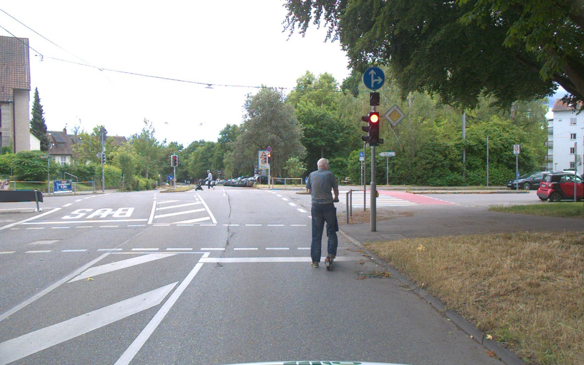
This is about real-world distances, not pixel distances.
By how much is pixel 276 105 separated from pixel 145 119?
2006 cm

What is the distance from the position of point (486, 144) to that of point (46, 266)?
41.5 m

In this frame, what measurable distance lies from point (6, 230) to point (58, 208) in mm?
7465

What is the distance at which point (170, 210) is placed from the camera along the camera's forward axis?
67.0 feet

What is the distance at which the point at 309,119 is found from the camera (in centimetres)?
6250

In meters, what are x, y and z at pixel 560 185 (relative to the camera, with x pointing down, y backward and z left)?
(0.32, -26.27, -14.10)

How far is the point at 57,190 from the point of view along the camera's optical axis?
3448 centimetres

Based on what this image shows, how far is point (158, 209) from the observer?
20.8m

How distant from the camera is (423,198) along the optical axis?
1118 inches

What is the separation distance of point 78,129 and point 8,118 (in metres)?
34.7

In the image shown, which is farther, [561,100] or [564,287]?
[561,100]

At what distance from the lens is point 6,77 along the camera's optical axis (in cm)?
4512

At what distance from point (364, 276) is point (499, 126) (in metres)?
42.6

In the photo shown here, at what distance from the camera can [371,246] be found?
10255mm

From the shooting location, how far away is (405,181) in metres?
45.0

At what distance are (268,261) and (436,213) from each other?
10986mm

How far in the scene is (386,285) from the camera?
279 inches

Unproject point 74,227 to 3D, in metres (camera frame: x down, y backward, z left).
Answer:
(1.37, -14.60, 6.61)

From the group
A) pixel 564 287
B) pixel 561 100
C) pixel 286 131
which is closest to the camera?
pixel 564 287

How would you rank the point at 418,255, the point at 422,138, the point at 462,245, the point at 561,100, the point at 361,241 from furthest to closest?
the point at 422,138 → the point at 561,100 → the point at 361,241 → the point at 462,245 → the point at 418,255

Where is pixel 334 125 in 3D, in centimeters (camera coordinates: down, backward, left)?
(-665, -6329, -487)

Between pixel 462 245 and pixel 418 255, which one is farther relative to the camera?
pixel 462 245
